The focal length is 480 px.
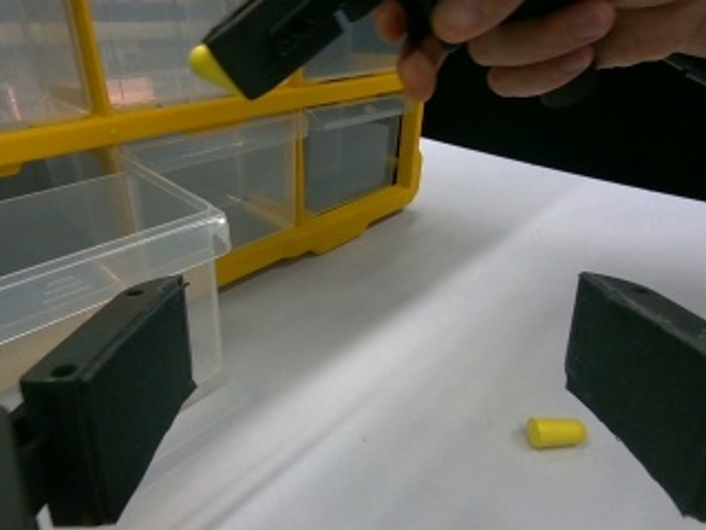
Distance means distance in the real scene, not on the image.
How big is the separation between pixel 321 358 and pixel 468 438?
0.087 metres

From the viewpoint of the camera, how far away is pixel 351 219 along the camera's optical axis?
0.375 meters

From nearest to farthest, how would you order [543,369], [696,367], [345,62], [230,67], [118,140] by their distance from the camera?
[696,367] < [230,67] < [118,140] < [543,369] < [345,62]

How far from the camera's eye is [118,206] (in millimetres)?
214

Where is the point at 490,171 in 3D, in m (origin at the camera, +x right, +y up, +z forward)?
(0.162, 0.110, 0.567)

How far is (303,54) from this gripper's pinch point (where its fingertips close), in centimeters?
8.9

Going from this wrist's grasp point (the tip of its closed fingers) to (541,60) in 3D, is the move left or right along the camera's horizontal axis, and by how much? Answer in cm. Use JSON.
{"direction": "right", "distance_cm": 6.4}

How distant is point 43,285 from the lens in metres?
0.132

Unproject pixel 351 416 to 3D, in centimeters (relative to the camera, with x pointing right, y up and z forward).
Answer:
(-0.1, -7.2, 22.8)

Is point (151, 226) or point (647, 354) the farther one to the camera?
point (151, 226)

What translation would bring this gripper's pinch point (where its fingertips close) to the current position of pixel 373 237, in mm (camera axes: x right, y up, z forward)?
(10, 30, 282)

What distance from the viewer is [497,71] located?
19.3cm

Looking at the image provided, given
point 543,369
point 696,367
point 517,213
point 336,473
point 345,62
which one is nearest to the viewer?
point 696,367

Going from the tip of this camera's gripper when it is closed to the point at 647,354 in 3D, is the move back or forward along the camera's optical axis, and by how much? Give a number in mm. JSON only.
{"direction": "back", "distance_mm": 37}

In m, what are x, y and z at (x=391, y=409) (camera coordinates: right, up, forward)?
(0.019, -0.070, 0.234)

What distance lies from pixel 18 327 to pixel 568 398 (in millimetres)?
240

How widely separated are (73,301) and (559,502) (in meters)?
0.195

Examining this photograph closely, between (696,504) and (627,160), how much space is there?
0.741 m

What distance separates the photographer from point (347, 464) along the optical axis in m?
0.205

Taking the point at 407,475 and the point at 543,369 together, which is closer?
the point at 407,475

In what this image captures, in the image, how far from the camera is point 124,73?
225mm

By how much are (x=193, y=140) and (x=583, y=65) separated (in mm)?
184

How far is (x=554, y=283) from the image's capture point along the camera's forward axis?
34.9 cm

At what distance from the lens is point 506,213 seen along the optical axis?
1.500ft

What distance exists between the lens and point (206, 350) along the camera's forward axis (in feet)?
0.670

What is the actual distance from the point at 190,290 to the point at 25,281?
58mm
